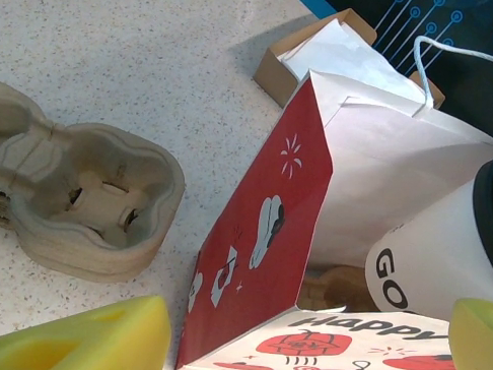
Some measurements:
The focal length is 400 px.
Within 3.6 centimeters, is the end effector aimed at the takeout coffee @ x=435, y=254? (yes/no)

no

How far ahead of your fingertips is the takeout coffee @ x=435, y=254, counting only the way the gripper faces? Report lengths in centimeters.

9.8

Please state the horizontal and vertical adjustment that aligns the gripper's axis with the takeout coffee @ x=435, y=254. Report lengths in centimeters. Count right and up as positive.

6.6, -5.9

